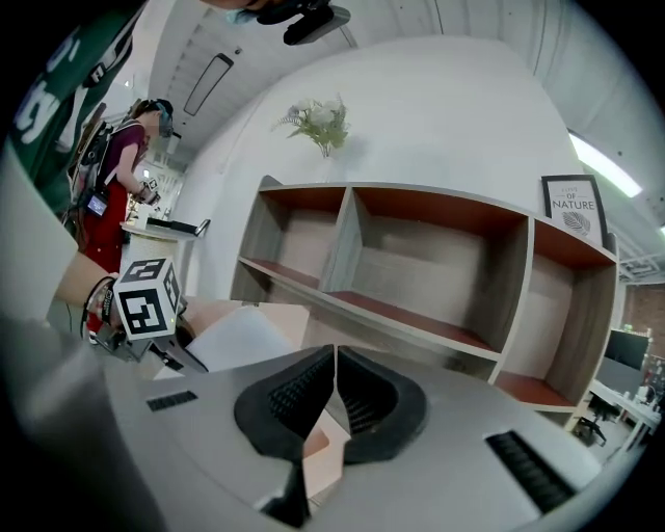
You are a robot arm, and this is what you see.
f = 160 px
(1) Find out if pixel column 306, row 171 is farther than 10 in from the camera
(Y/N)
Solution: Y.
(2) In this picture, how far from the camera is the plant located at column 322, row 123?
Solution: 14.0 in.
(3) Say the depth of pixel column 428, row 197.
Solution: 9.3 in.
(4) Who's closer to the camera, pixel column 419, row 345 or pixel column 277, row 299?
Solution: Pixel column 419, row 345.
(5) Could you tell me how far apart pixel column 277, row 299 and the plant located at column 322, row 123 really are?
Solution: 22.6 in.
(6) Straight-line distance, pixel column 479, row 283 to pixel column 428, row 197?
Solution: 8.6 in.
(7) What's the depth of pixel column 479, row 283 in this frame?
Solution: 10.5 in.
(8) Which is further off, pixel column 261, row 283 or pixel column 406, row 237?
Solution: Pixel column 261, row 283.
